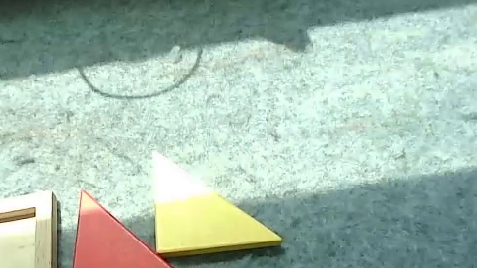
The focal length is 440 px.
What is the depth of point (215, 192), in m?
0.253
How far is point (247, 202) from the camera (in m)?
0.252
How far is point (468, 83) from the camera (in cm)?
27.7
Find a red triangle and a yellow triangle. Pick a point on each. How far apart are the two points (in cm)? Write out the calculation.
Red triangle: pixel (111, 257), depth ≈ 23.4 cm
Yellow triangle: pixel (199, 223), depth ≈ 24.1 cm
Difference in the image plane ≈ 4.9 cm
Depth difference = 24.1 - 23.4 = 0.7 cm
Distance = √(difference in the image plane² + depth difference²) = √(4.9² + 0.7²) = 4.9 cm
